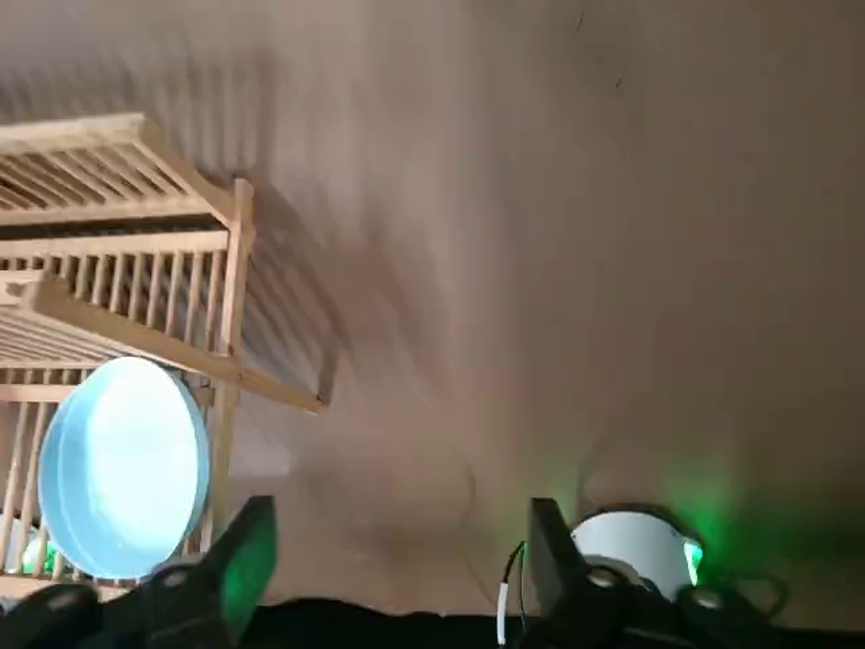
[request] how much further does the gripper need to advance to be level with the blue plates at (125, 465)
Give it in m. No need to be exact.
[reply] About 0.32 metres.
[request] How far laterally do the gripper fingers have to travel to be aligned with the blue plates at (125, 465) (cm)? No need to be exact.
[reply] Estimate: 28 centimetres left.
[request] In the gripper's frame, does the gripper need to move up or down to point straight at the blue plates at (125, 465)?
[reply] Move the gripper down.
